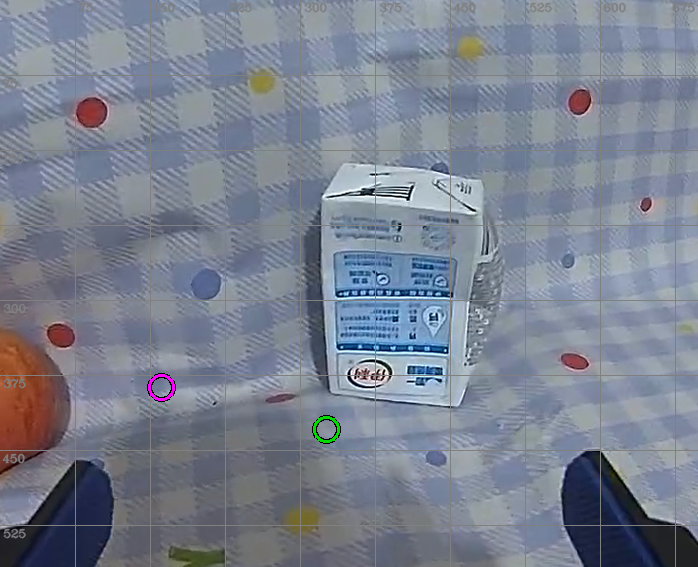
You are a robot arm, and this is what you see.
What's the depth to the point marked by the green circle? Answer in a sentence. The camera is separated from the point marked by the green circle by 27.1 cm.
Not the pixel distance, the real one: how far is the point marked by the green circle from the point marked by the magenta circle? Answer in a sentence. The real-world distance between the point marked by the green circle and the point marked by the magenta circle is approximately 9.7 cm.
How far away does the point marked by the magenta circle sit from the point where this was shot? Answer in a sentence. The range from the camera to the point marked by the magenta circle is 31.0 cm.
